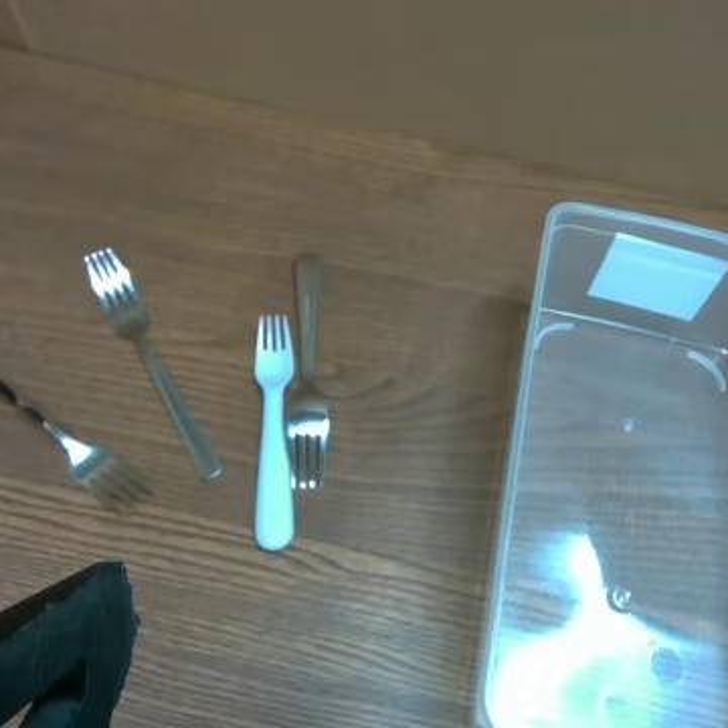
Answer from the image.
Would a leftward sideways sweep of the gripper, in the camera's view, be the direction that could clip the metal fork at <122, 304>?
yes

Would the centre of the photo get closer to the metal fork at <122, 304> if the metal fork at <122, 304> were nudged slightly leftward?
no

